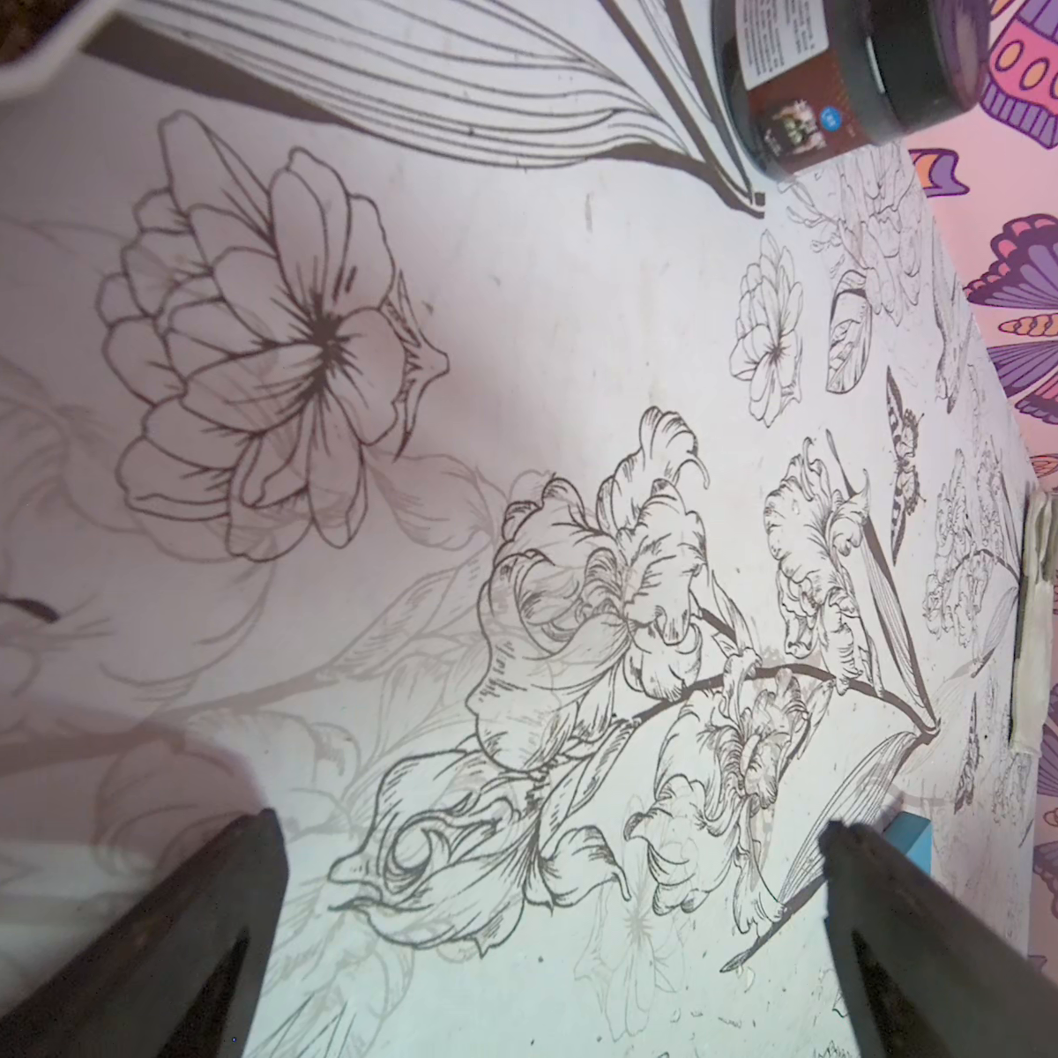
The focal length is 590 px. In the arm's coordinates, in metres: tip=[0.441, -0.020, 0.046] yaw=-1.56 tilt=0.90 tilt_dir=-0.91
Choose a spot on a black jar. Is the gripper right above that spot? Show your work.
Black jar: at (854, 75)
Where the gripper would land: (446, 789)
Error right in the picture ≈ 0.106 m
Error up in the picture ≈ 0.168 m
Picture right, in the arm's axes = (cos(yaw), sin(yaw)) = (cos(-1.56), sin(-1.56)) = (0.011, -1.000)
Picture up, in the arm's axes = (-sin(yaw), cos(yaw)) = (1.000, 0.011)
Move = error right × picture right + error up × picture up = 0.106 × (0.011, -1.000) + 0.168 × (1.000, 0.011) = (0.169, -0.104) m
Target = tip + move = (0.441, -0.020) + (0.169, -0.104) = (0.610, -0.124) m
Length of the move = √(0.169² + (-0.104)²) = 0.198 m
Lined up (within 0.02 m)? 0.198 ≥ 0.02, so no
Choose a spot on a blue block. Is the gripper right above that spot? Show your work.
Blue block: at (914, 832)
Where the gripper would land: (446, 789)
Error right in the picture ≈ 0.301 m
Error up in the picture ≈ -0.108 m
Picture right, in the arm's axes = (cos(yaw), sin(yaw)) = (cos(-1.56), sin(-1.56)) = (0.011, -1.000)
Picture up, in the arm's axes = (-sin(yaw), cos(yaw)) = (1.000, 0.011)
Move = error right × picture right + error up × picture up = 0.301 × (0.011, -1.000) + (-0.108) × (1.000, 0.011) = (-0.105, -0.302) m
Target = tip + move = (0.441, -0.020) + (-0.105, -0.302) = (0.336, -0.322) m
Length of the move = √((-0.105)² + (-0.302)²) = 0.320 m
Lined up (within 0.02 m)? 0.320 ≥ 0.02, so no
